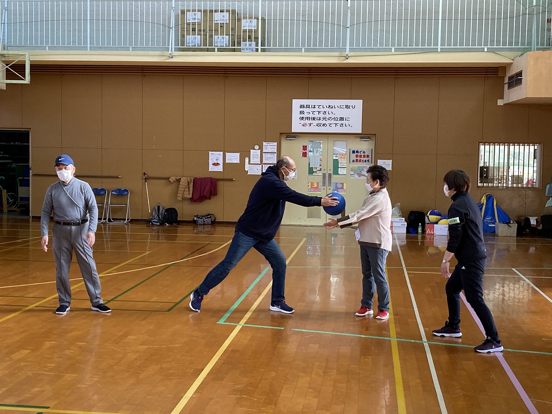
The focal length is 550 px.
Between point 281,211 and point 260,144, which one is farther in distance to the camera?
point 260,144

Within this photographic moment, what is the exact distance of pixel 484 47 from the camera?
42.1 ft

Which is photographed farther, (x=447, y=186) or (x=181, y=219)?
(x=181, y=219)

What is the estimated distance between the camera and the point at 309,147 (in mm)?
14578

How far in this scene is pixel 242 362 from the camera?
14.2 ft

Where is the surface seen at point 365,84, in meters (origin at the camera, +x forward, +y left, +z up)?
(14.14, -2.30, 3.15)

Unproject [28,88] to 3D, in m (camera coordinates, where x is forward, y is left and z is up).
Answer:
(14.91, 6.70, 3.21)

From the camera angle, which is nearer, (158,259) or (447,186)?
(447,186)

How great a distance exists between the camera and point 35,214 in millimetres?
15188

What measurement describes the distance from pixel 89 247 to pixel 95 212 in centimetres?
37

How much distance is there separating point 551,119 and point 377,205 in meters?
10.2

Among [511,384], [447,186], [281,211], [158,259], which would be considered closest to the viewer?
[511,384]

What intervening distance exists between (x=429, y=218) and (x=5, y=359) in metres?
10.9

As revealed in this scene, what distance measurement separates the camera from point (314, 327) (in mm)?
5371

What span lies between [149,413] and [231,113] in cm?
1175

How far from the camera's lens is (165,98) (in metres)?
14.6

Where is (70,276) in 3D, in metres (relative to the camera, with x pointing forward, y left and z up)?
(7.45, 2.79, -0.94)

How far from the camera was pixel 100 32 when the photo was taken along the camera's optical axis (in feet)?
45.4

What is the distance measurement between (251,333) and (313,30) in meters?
10.3

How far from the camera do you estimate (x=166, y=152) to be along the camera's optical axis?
1472 centimetres

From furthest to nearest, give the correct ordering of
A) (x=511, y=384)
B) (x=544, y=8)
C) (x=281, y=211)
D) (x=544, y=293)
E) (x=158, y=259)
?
(x=544, y=8), (x=158, y=259), (x=544, y=293), (x=281, y=211), (x=511, y=384)

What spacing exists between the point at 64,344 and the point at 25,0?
12.1 m

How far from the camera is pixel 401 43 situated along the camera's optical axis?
13.4m
